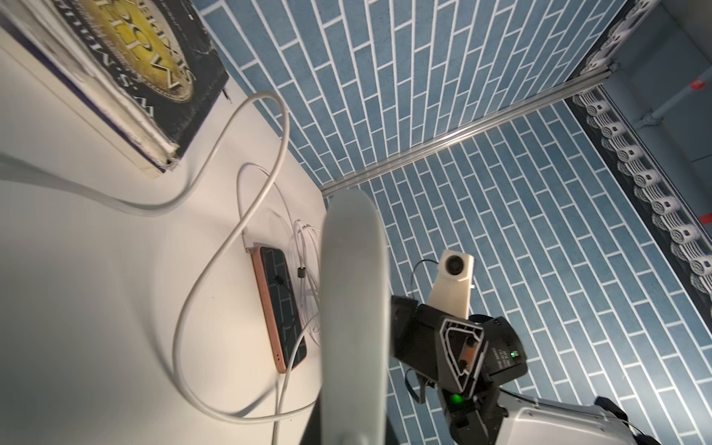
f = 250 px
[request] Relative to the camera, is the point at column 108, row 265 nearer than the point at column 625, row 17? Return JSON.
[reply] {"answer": true}
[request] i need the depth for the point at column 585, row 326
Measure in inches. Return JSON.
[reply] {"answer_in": 25.4}
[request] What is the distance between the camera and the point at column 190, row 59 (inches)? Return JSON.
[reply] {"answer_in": 10.1}
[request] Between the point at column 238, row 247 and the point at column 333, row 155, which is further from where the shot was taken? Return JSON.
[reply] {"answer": "point at column 333, row 155"}
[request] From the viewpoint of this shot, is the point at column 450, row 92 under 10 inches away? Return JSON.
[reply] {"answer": false}
